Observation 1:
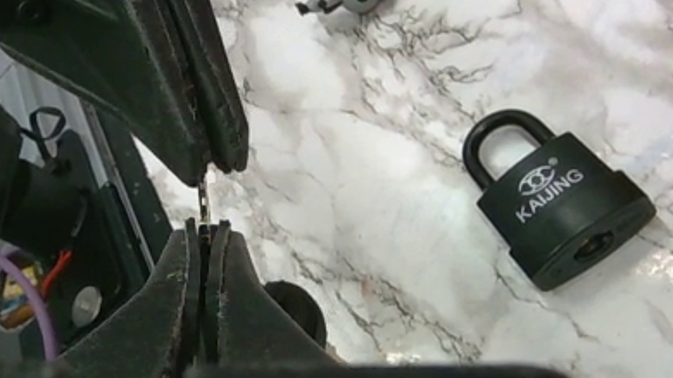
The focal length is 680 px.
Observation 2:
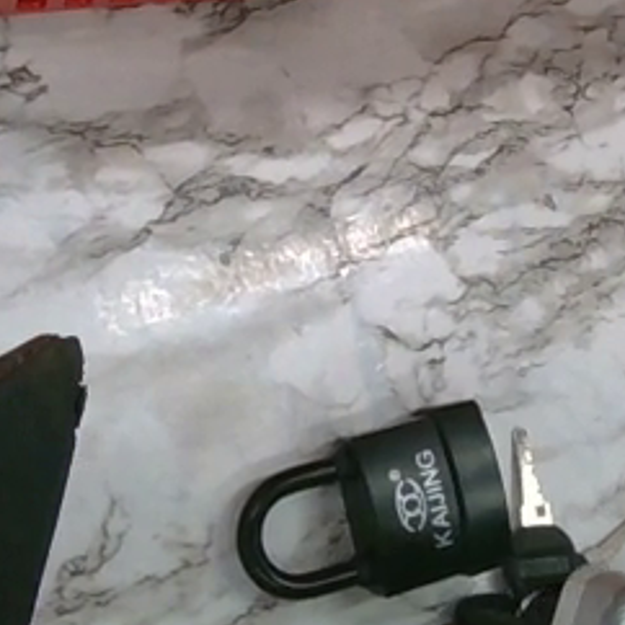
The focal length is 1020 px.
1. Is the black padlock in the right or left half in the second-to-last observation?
right
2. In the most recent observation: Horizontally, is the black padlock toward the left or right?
right
